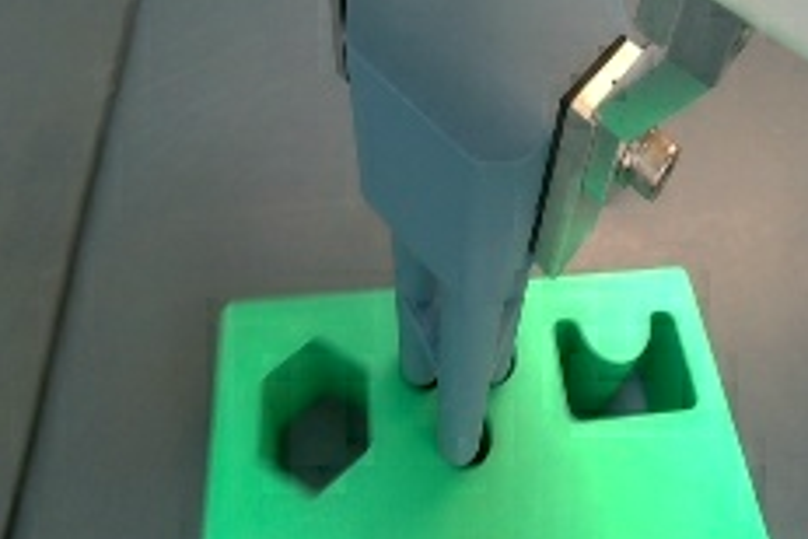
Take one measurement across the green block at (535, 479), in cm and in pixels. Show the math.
Actual size ≈ 22.5 cm
Edges: (211, 479), (746, 479)
Apparent size = 746 - 211 = 535 px
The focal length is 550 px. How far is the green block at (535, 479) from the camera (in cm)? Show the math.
Distance from the camera = focal length · actual size / apparent size = 550 · 22.5 / 535 = 23.1 cm
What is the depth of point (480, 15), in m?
0.132
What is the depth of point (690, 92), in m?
0.100
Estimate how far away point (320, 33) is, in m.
0.406
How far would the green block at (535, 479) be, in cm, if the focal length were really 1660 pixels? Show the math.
Distance from the camera = focal length · actual size / apparent size = 1660 · 22.5 / 535 = 69.8 cm
